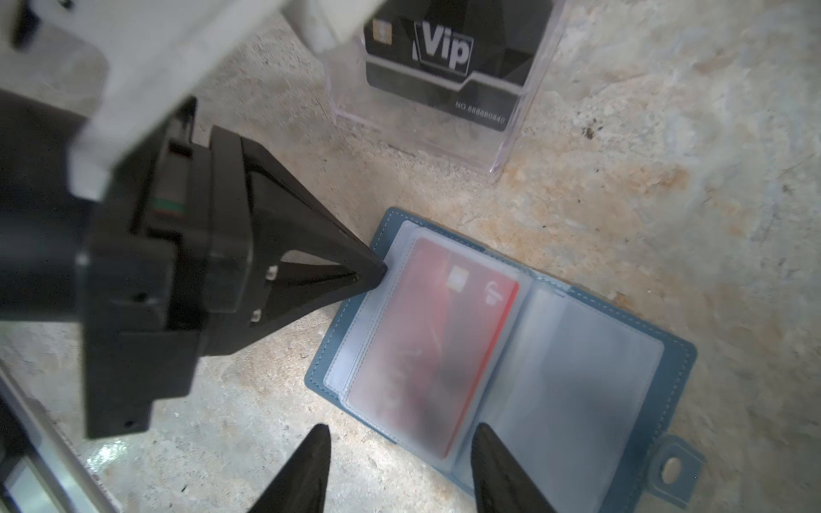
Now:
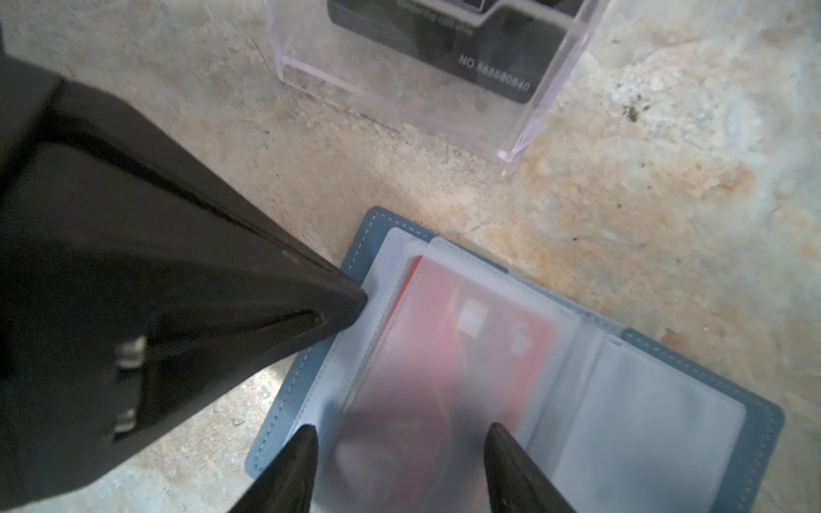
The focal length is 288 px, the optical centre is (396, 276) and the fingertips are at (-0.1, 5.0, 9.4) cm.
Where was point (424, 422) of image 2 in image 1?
[424, 350]
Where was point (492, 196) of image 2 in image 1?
[482, 197]
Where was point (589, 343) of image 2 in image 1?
[540, 295]
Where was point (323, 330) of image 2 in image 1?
[359, 287]
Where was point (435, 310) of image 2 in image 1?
[431, 273]
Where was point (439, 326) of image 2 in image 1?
[434, 284]
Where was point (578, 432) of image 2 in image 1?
[532, 359]
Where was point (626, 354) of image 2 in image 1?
[568, 303]
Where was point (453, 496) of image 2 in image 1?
[449, 402]
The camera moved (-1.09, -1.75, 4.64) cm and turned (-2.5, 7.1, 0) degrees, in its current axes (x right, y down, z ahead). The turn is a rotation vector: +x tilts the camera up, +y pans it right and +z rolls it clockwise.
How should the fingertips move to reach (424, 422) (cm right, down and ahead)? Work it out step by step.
Same point in image 1: (424, 350)
Lens distortion: small
Without the rotation = (424, 350) rotated by (2.5, -7.1, 0) degrees = (388, 336)
Disparity in y = 336 - 422 = -86 px
Pixels from centre = 336 - 276 = 60 px
Depth = (focal length * move down - pixels from centre * move ahead) / disparity = (288 * (-1.75) - 60 * 4.64) / (-86) = (-504 - 278.4) / (-86) = -782.4 / (-86) = 9.1 cm
Right of the camera ≈ 0.9 cm
Down from the camera ≈ 4.3 cm
From the fingertips = (right, down, depth) - fingertips = (0.9, 4.3, 9.1) - (-0.1, 5.0, 9.4) = (1.0, -0.7, -0.3) cm
Would closing now pinch that exact spot? yes
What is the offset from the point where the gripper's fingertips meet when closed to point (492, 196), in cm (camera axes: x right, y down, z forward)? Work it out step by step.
Same point in image 1: (482, 197)
Lens distortion: small
Without the rotation = (482, 197) rotated by (2.5, -7.1, 0) degrees = (445, 186)
Disparity in x = 445 - 492 = -47 px
Pixels from centre = 445 - 396 = 49 px
Depth = (focal length * move right - pixels from centre * move ahead) / disparity = (288 * (-1.09) - 49 * 4.64) / (-47) = (-313.92 - 227.36) / (-47) = -541.28 / (-47) = 11.5 cm
Right of the camera ≈ 3.9 cm
Down from the camera ≈ -3.0 cm
From the fingertips = (right, down, depth) - fingertips = (3.9, -3.0, 11.5) - (-0.1, 5.0, 9.4) = (4.0, -8.0, 2.1) cm
Would closing now pinch that exact spot? no
